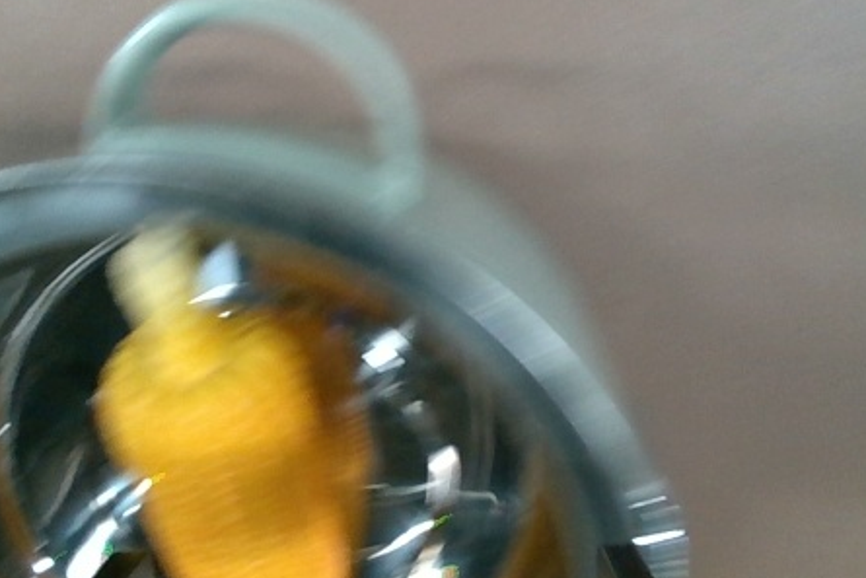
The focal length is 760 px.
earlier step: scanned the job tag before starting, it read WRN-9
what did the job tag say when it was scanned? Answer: it said WRN-9
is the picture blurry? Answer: yeah, it's pretty blurry.
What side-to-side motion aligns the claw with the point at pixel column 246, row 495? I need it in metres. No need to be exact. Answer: 0.04 metres to the left
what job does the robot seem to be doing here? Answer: it looks like it's putting something into a container or taking it out, though one photo can't show which.
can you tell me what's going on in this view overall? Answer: there's a round container with a shiny metal inside and a pale green loop handle, sitting on a plain brownish-grey surface. a yellow-orange thing with a paler, narrower top is inside it, and bright reflections show on the metal.
